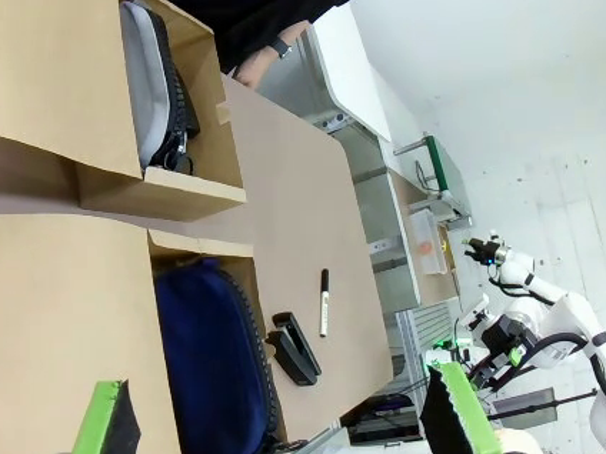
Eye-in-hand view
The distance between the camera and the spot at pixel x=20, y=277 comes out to 30.2 cm.
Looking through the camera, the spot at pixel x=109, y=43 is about 44.2 cm away.
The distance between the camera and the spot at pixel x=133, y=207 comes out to 51.3 cm.
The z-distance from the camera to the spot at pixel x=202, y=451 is 47.4 cm.
